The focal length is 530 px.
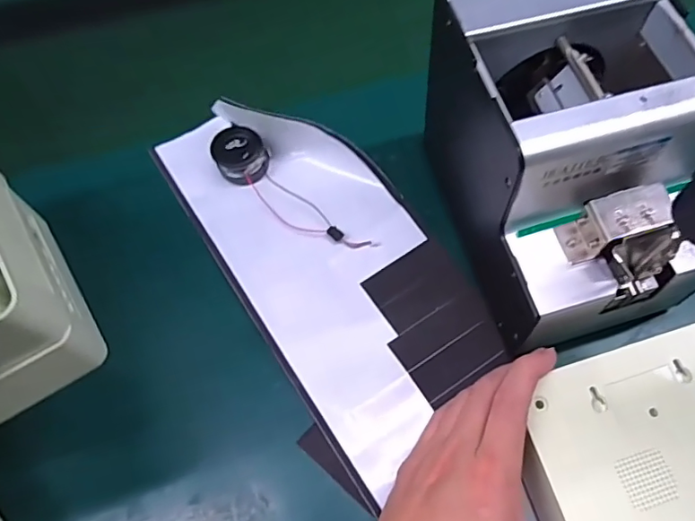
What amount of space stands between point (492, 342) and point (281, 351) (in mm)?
142

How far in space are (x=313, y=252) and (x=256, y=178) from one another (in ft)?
0.261

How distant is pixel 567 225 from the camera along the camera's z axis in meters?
0.295

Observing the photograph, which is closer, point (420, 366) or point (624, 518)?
point (624, 518)

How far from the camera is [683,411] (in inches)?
10.58

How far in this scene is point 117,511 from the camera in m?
0.327

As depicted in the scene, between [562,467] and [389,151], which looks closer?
[562,467]

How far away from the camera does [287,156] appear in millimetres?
428

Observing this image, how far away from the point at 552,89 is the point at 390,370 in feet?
0.657

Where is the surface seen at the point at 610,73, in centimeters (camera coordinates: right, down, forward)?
(17.1, -12.0, 33.1)

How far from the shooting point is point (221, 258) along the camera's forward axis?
15.54 inches

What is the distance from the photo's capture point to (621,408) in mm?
274

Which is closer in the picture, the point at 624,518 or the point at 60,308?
the point at 624,518

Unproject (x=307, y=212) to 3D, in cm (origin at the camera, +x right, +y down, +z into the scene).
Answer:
(-2.7, -3.5, 40.0)

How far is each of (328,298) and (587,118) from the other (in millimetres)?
203

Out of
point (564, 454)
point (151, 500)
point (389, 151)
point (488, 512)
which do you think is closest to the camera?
point (488, 512)

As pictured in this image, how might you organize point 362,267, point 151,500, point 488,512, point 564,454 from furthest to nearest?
point 362,267 > point 151,500 > point 564,454 > point 488,512

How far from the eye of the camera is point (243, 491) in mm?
326

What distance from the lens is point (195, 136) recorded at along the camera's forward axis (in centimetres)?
44.8

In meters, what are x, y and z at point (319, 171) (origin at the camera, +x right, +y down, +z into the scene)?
(-0.019, -0.068, 0.420)

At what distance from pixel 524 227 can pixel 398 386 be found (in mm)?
131

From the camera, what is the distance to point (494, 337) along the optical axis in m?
0.346
